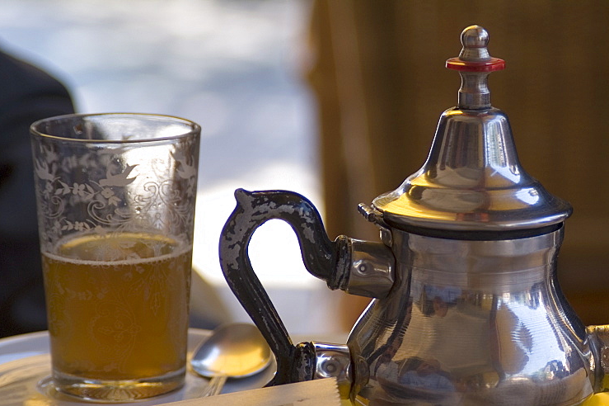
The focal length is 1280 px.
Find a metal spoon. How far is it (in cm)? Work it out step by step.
Position in the image: (231, 355)
Edges: (194, 371), (264, 339)
Size in the image = √((264 - 194)² + (371 - 339)²) = 77 px
Physical size ≈ 3.2 cm
Distance = focal length · physical size / size in the image = 1280 · 3.2 / 77 = 53.2 cm
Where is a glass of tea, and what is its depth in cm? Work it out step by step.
Position in the image: (117, 249)
Edges: (114, 113), (119, 400)
Size in the image = √((119 - 114)² + (400 - 113)²) = 287 px
Physical size ≈ 10.9 cm
Distance = focal length · physical size / size in the image = 1280 · 10.9 / 287 = 48.6 cm
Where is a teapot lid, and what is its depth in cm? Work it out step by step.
Position in the image: (473, 167)
Edges: (471, 238), (476, 25)
Size in the image = √((476 - 471)² + (238 - 25)²) = 213 px
Physical size ≈ 6.8 cm
Distance = focal length · physical size / size in the image = 1280 · 6.8 / 213 = 40.9 cm
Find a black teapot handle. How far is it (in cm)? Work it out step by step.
Position in the image: (249, 282)
Edges: (272, 190), (292, 381)
Size in the image = √((292 - 272)² + (381 - 190)²) = 192 px
Physical size ≈ 6.4 cm
Distance = focal length · physical size / size in the image = 1280 · 6.4 / 192 = 42.7 cm
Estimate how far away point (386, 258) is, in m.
0.423
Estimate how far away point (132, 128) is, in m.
0.519
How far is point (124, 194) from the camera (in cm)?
48.2
